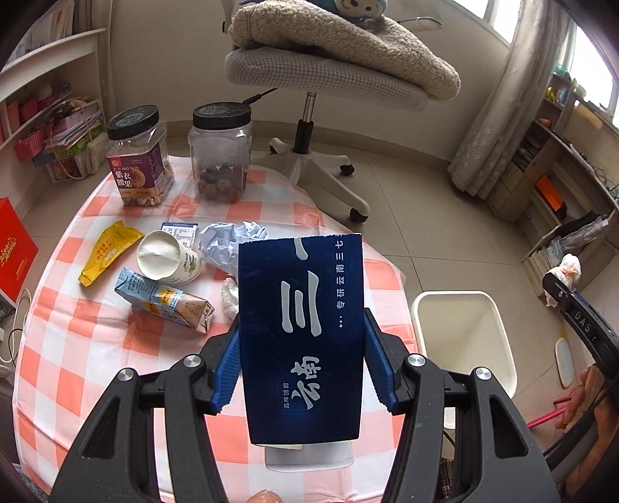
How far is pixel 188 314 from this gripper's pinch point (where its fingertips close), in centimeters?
14.6

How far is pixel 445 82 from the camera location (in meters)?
0.378

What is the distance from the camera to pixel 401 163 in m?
1.237

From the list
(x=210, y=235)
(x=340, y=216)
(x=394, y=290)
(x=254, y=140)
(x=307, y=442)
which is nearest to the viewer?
(x=307, y=442)

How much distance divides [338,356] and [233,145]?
0.325 meters

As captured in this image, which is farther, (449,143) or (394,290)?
(449,143)

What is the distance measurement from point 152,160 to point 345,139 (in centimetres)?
111.6

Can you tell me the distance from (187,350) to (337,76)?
48.2cm

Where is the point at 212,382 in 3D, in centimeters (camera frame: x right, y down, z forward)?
(-3.1, 4.3, 6.9)

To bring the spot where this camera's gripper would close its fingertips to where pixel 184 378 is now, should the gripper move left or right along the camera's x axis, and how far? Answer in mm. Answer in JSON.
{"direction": "left", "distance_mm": 40}

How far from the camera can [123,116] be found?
0.825 ft

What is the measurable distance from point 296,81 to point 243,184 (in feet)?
0.690

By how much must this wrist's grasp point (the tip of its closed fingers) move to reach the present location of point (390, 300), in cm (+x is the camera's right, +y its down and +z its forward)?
(12.6, 3.0, 20.1)

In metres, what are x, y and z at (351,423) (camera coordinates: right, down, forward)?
(0.023, 0.082, 0.094)

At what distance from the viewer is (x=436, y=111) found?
1.023 m

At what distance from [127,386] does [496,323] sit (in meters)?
0.524

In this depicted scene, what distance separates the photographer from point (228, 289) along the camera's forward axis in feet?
0.886

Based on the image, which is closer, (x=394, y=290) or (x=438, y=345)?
(x=394, y=290)

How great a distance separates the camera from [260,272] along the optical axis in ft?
0.342

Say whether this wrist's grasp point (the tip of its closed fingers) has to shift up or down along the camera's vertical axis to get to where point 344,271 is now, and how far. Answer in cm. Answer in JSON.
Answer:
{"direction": "up", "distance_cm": 2.8}

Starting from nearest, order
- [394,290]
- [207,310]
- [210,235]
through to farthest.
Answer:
1. [207,310]
2. [210,235]
3. [394,290]

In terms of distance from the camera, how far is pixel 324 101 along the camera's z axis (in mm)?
1019

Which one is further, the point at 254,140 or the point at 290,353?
the point at 254,140

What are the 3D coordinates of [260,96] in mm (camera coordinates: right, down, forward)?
(-128, -460, 570)

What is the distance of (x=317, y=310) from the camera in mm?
102

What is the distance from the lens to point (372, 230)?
0.814 metres

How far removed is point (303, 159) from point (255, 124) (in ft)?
1.871
